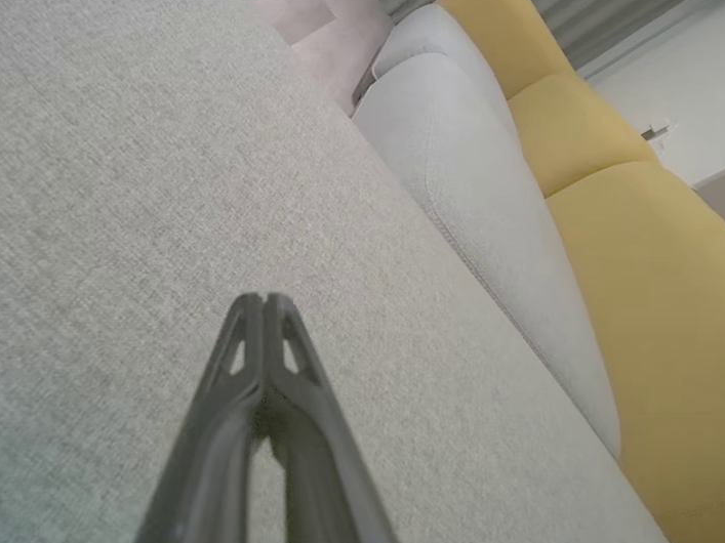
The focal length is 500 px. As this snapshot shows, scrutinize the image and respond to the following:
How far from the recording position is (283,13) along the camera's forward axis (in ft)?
5.32

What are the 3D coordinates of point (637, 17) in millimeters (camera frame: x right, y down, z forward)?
(1625, -1523, 3311)

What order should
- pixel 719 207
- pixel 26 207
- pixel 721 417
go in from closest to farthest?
pixel 26 207 → pixel 721 417 → pixel 719 207

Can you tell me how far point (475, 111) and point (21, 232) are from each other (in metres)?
1.18

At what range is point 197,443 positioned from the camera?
66mm

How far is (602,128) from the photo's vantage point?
6.136ft

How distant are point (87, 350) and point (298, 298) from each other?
94mm

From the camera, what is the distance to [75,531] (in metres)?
0.10

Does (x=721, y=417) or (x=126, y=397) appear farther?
(x=721, y=417)

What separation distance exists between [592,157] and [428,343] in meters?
1.67

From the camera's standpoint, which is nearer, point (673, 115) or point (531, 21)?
point (673, 115)

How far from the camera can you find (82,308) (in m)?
0.12

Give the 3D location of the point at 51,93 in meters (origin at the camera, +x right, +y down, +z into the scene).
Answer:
(-0.099, -0.058, 0.145)

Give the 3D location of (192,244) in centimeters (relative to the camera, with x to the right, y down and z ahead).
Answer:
(-5.8, -0.9, 16.6)

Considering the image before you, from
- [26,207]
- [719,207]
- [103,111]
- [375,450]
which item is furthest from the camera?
[719,207]

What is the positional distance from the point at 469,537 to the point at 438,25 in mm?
2034

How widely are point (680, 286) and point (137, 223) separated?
117.8cm

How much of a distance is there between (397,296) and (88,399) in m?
0.18

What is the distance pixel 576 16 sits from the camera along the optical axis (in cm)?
332.0

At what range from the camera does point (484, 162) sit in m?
0.91

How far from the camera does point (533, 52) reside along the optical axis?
102.89 inches

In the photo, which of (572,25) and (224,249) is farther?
(572,25)

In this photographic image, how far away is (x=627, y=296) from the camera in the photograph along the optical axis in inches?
46.09
